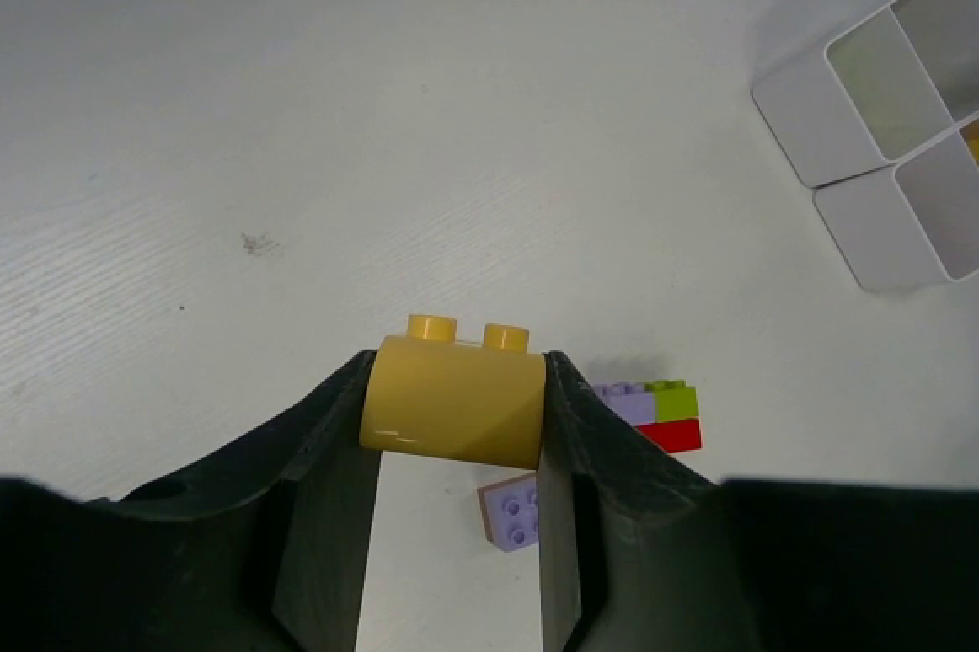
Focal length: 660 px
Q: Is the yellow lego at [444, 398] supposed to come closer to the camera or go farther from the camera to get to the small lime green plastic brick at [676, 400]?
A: farther
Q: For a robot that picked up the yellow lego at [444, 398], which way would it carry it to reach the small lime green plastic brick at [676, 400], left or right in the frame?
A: right
